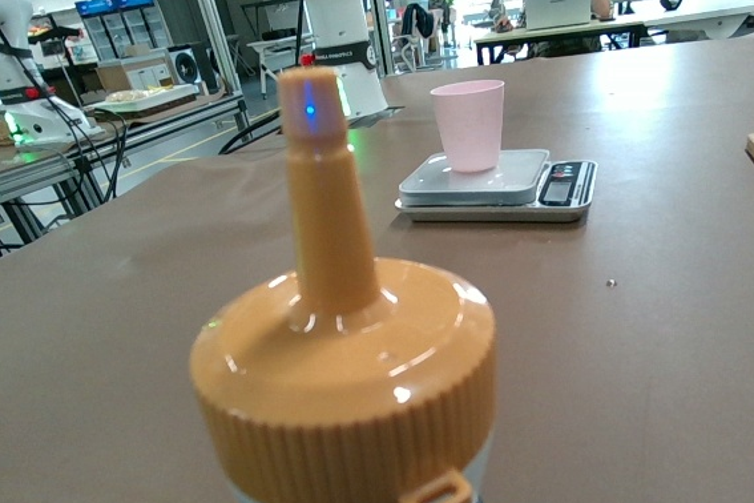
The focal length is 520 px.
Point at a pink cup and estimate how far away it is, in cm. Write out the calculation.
Location: (470, 107)
Edge pixels: (438, 126), (502, 126)
Span in the image = 502 − 438 = 64 px
Real span ≈ 6.6 cm
Distance = focal length × real span / span in the image = 520 × 6.6 / 64 = 53.6 cm
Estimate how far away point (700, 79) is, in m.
1.018
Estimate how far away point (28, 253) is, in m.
0.633
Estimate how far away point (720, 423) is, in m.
0.263
